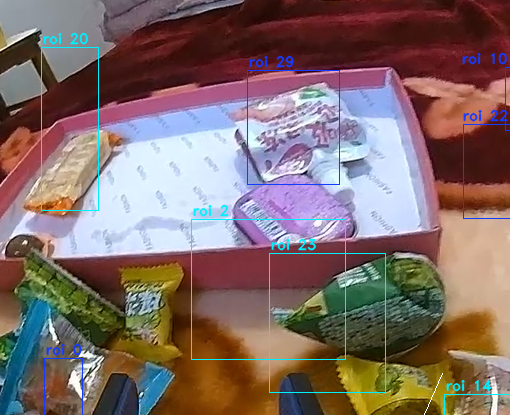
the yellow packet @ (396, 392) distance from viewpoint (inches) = 5.1
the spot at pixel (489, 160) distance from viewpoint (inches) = 9.8
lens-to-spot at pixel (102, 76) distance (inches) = 26.1
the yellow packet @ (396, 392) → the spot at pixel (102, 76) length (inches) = 26.2
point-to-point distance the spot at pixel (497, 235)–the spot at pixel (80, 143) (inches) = 11.6
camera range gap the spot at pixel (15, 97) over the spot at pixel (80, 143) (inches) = 52.5
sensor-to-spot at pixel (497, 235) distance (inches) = 7.9
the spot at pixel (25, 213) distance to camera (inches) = 12.1
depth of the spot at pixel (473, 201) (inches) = 8.8
